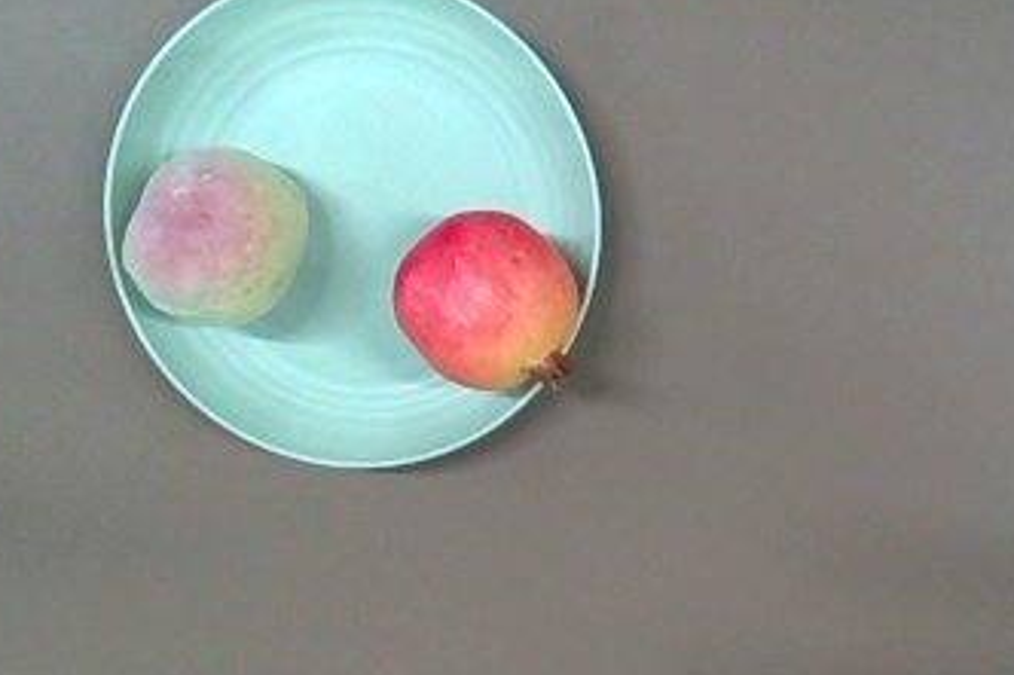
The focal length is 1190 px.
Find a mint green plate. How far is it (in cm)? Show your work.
Pixel: (383, 87)
Edge pixels: (108, 216), (600, 216)
Apparent span = 600 − 108 = 492 px
Real span ≈ 22.5 cm
Distance from the camera = focal length × real span / apparent span = 1190 × 22.5 / 492 = 54.4 cm
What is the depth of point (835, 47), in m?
0.548
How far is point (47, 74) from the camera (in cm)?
55.3
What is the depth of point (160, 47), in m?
0.550
